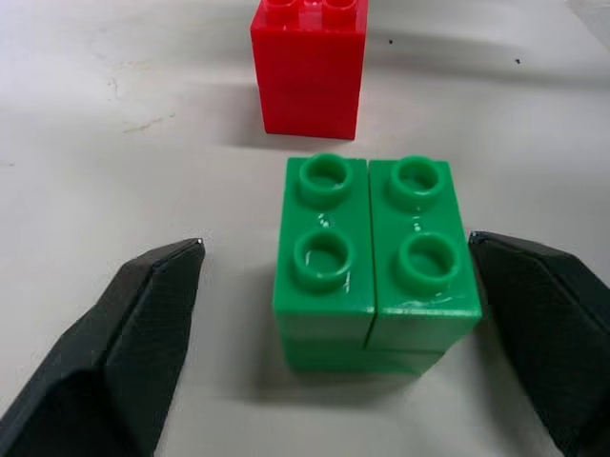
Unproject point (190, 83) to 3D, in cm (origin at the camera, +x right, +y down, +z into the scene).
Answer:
(-4.5, -5.8, 14.7)

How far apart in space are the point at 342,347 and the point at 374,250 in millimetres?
20

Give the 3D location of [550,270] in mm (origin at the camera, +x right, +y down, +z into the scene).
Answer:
(46, 8, 70)

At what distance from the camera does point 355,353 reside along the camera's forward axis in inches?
2.89

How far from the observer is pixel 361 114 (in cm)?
13.4

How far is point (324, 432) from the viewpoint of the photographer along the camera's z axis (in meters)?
0.079

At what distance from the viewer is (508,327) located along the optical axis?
8.0cm

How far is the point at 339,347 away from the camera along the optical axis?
0.072 metres

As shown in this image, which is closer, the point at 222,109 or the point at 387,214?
the point at 387,214

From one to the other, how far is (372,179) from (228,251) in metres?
0.047

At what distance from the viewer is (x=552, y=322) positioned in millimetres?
68

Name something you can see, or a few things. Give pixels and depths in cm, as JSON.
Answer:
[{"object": "green cube", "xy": [379, 268], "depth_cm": 6.5}, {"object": "red cube", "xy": [308, 67], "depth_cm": 10.5}]

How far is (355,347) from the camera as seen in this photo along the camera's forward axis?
0.072 m

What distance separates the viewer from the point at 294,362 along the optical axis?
79 mm

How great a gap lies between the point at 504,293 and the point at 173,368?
72 millimetres

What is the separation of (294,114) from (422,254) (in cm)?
7.1

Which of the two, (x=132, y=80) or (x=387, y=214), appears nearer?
(x=387, y=214)

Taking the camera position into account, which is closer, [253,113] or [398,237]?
[398,237]
